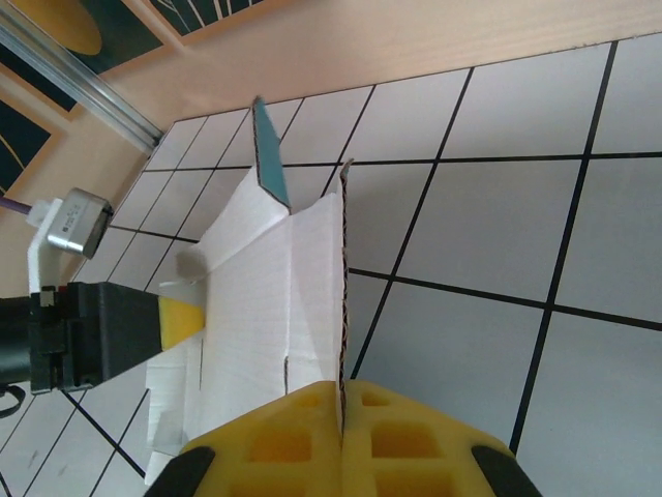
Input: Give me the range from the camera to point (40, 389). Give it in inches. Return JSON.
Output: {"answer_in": 9.0}
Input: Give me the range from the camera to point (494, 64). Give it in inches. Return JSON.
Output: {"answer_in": 12.9}
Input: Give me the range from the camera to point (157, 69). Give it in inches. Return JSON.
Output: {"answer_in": 21.6}
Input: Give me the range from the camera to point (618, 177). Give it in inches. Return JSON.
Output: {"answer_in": 9.1}
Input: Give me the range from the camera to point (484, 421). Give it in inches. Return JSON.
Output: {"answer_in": 8.2}
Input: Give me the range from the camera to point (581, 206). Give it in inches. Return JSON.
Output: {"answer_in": 9.2}
